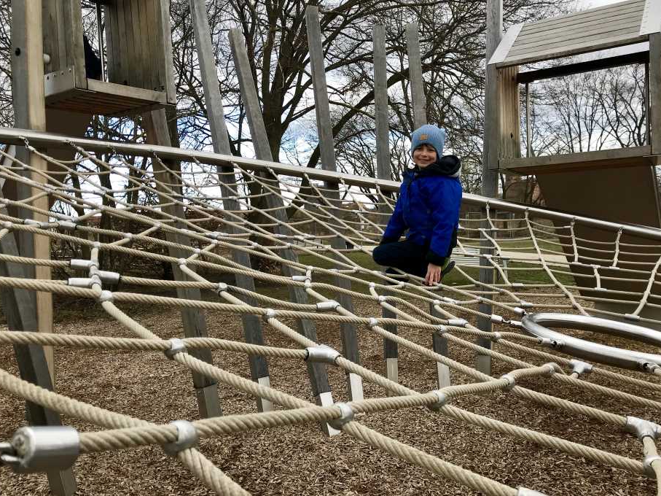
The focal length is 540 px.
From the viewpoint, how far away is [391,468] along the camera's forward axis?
69.1 inches

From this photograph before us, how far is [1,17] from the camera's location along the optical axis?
4.91 metres

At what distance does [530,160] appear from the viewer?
265 cm

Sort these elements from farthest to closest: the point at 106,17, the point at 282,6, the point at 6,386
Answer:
1. the point at 282,6
2. the point at 106,17
3. the point at 6,386

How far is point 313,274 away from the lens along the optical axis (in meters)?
5.67

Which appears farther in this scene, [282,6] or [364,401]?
[282,6]

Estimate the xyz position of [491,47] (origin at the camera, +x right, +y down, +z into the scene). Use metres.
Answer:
(0.89, -1.11, 2.93)

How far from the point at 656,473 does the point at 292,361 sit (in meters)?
2.60

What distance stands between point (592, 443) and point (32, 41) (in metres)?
2.68

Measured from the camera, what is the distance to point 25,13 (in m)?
2.17

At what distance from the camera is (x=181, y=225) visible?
7.97 feet

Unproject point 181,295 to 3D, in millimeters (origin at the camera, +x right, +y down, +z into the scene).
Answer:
(-838, 264, 3027)

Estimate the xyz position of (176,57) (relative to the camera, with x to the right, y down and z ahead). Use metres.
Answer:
(-1.60, -1.98, 5.60)

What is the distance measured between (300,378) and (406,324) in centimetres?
178

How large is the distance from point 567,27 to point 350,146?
4.56 m

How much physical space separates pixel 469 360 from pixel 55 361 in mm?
2443

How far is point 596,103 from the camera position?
37.5ft

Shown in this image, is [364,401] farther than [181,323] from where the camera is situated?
No

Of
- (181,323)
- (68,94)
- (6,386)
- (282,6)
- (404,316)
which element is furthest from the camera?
(282,6)

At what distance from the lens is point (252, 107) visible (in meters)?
2.87

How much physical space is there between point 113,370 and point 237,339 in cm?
88

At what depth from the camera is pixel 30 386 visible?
20.4 inches

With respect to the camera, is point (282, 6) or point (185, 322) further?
point (282, 6)
